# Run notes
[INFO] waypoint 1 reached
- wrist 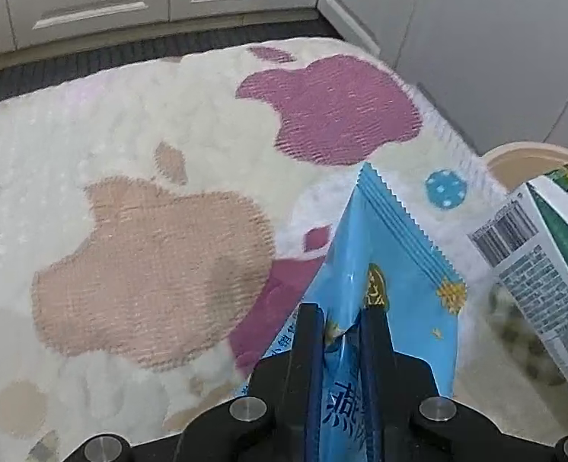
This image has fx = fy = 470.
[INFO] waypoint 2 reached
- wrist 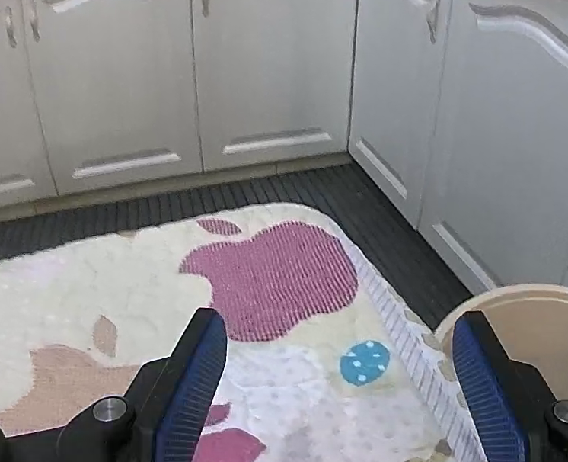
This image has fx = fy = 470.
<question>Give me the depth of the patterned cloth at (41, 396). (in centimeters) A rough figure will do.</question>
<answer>The camera is 25 cm from the patterned cloth at (41, 396).</answer>
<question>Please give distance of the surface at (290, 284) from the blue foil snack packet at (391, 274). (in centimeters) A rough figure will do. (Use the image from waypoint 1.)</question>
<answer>Roughly 10 cm.</answer>
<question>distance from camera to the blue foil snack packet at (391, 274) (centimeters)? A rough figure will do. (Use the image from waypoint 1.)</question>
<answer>Depth: 14 cm.</answer>
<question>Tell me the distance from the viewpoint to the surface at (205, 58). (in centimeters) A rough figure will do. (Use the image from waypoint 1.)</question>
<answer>Looks like 34 cm.</answer>
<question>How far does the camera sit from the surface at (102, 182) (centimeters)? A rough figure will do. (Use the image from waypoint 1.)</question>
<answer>Estimated at 26 cm.</answer>
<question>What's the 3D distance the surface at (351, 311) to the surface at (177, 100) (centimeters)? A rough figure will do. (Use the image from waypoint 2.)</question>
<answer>Just about 109 cm.</answer>
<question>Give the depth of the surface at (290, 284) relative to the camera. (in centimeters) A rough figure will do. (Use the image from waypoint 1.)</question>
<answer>Approximately 23 cm.</answer>
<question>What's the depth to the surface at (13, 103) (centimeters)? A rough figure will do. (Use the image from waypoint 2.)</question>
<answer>Depth: 111 cm.</answer>
